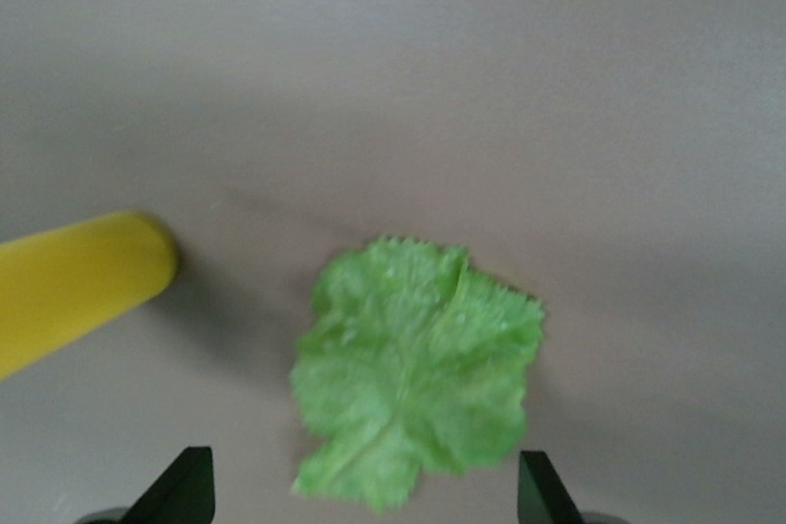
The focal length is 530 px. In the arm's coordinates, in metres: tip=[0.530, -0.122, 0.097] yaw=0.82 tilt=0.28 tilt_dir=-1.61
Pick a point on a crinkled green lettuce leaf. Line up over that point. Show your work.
Crinkled green lettuce leaf: pixel (418, 350)
Going straight down, the gripper lands at: (420, 341)
Error right in the picture ≈ -0.002 m
Error up in the picture ≈ -0.004 m
Picture right, in the arm's axes = (cos(yaw), sin(yaw)) = (cos(0.82), sin(0.82)) = (0.682, 0.731)
Picture up, in the arm's axes = (-sin(yaw), cos(yaw)) = (-0.731, 0.682)
Move = error right × picture right + error up × picture up = -0.002 × (0.682, 0.731) + (-0.004) × (-0.731, 0.682) = (0.002, -0.004) m
New position = tip + move = (0.530, -0.122) + (0.002, -0.004) = (0.532, -0.126) m
Distance to move = √(0.002² + (-0.004)²) = 0.004 m
Lined up before moving (within 0.02 m)? 0.004 < 0.02, so yes
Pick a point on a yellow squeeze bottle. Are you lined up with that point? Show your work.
Yellow squeeze bottle: pixel (42, 289)
Going straight down, the gripper lands at: (420, 341)
Error right in the picture ≈ -0.136 m
Error up in the picture ≈ 0.041 m
Picture right, in the arm's axes = (cos(yaw), sin(yaw)) = (cos(0.82), sin(0.82)) = (0.682, 0.731)
Picture up, in the arm's axes = (-sin(yaw), cos(yaw)) = (-0.731, 0.682)
Move = error right × picture right + error up × picture up = -0.136 × (0.682, 0.731) + 0.041 × (-0.731, 0.682) = (-0.123, -0.071) m
New position = tip + move = (0.530, -0.122) + (-0.123, -0.071) = (0.407, -0.193) m
Distance to move = √((-0.123)² + (-0.071)²) = 0.142 m
Lined up (within 0.02 m)? 0.142 ≥ 0.02, so no
